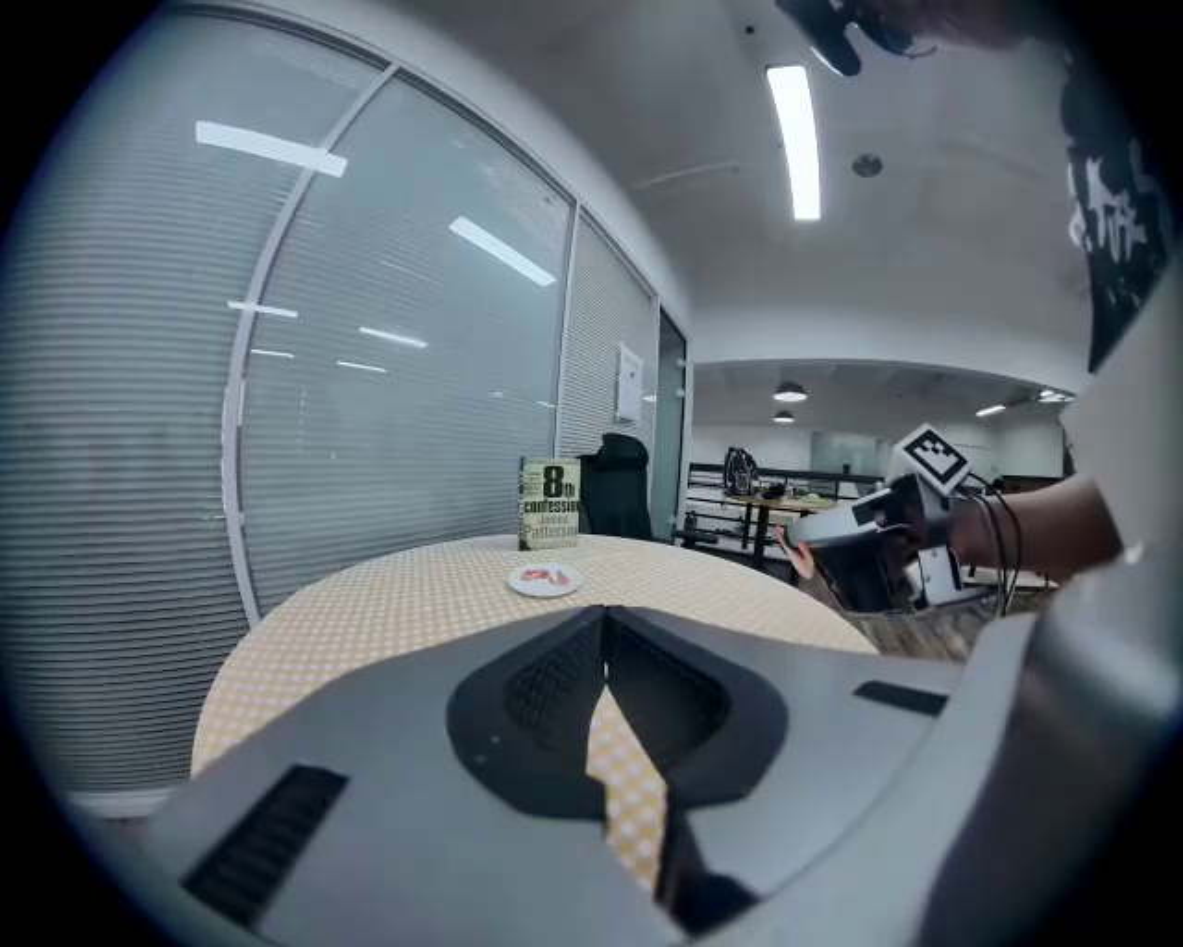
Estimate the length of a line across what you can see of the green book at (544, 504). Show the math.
Actual size: about 15.9 cm
Endpoints: (522, 504), (579, 504)
Size in pixels = 579 - 522 = 57 px
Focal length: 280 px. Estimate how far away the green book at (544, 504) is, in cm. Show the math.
Depth = focal length * actual size / size in pixels = 280 * 15.9 / 57 = 78.1 cm
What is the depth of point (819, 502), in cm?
194.5
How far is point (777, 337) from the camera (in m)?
2.416
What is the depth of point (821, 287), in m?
2.075
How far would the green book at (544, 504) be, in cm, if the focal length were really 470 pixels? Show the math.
Depth = focal length * actual size / size in pixels = 470 * 15.9 / 57 = 131.1 cm
